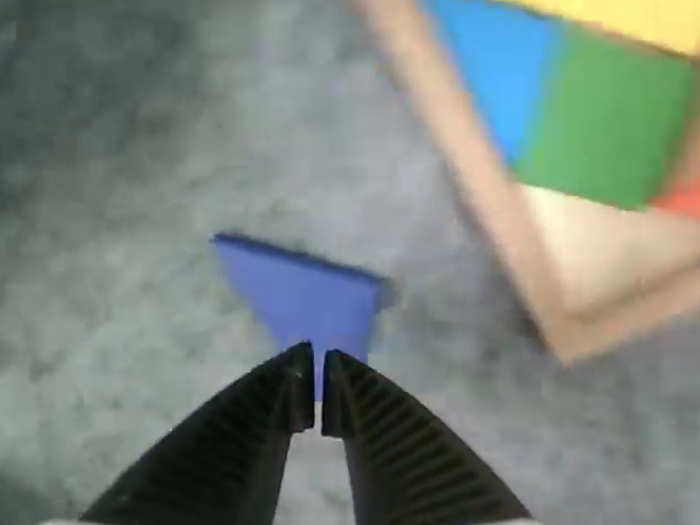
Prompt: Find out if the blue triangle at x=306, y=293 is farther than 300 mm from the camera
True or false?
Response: False.

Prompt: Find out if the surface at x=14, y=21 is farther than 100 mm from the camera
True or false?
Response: True.

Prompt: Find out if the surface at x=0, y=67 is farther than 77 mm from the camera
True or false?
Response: True.

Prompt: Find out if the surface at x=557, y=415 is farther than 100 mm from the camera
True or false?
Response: True.

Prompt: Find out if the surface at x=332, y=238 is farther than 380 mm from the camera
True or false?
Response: False.

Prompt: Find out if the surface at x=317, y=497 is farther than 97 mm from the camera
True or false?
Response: True.

